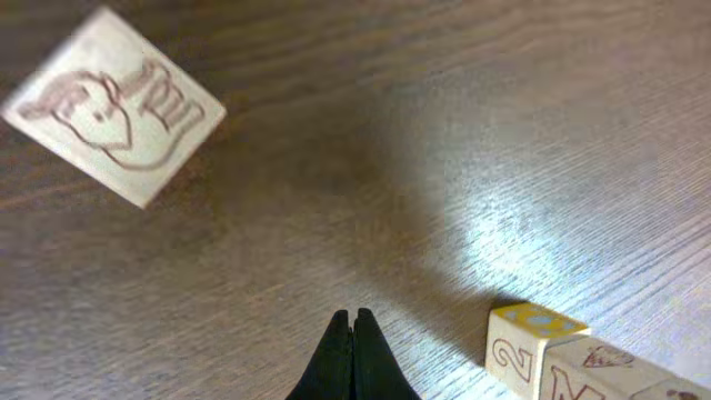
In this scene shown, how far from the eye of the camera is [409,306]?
152 millimetres

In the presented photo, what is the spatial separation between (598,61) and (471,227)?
0.362 ft

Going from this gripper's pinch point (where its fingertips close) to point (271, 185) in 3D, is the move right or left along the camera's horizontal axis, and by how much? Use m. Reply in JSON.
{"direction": "left", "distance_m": 0.028}

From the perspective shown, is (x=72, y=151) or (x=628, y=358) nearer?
(x=72, y=151)

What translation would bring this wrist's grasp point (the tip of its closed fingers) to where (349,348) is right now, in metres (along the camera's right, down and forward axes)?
(-0.001, -0.003, -0.020)

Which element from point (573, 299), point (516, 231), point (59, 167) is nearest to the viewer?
point (59, 167)

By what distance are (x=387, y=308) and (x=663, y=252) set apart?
19.8cm

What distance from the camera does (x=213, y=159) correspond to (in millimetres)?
114

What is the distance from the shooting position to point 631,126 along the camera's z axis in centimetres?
19.7

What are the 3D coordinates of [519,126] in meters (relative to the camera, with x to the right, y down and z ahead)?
(0.074, -0.034, 0.164)

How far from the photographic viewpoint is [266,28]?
0.116 meters

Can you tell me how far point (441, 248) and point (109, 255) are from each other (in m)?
0.120

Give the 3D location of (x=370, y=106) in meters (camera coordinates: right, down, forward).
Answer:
(0.005, -0.035, 0.134)

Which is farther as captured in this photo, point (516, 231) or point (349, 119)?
point (516, 231)

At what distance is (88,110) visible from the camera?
0.075 m

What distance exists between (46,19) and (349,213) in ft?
0.339

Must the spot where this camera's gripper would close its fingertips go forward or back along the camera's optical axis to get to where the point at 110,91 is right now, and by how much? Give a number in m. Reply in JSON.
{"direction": "back", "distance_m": 0.019}

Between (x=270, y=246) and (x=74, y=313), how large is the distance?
0.194ft

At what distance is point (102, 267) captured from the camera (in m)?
0.106

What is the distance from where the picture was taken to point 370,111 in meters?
0.134

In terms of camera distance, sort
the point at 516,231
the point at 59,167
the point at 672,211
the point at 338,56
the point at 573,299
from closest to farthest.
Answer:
1. the point at 59,167
2. the point at 338,56
3. the point at 516,231
4. the point at 573,299
5. the point at 672,211

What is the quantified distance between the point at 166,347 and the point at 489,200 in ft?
0.454

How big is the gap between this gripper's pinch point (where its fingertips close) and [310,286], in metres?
0.041

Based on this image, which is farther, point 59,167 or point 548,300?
point 548,300

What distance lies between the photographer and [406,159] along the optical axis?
0.467ft

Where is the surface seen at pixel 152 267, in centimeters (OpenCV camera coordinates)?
(-6.3, 2.1, 11.1)

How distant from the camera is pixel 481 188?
0.524 feet
